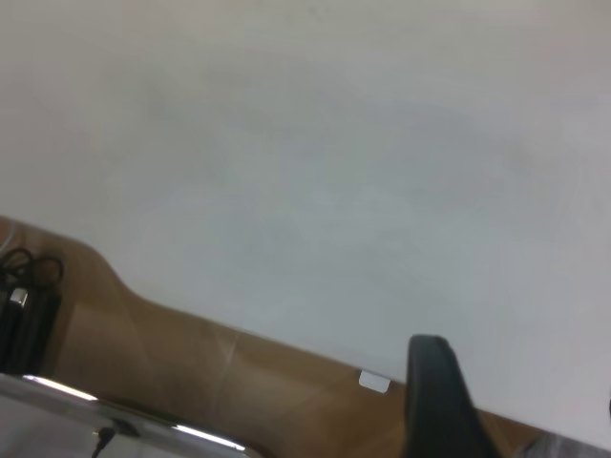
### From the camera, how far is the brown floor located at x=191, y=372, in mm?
1353mm

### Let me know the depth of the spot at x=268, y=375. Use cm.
134.9cm

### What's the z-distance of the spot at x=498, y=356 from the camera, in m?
0.395m

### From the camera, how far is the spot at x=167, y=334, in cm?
137.1cm

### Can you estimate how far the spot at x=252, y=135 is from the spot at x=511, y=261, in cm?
20.7cm

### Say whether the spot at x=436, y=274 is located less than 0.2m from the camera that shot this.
No

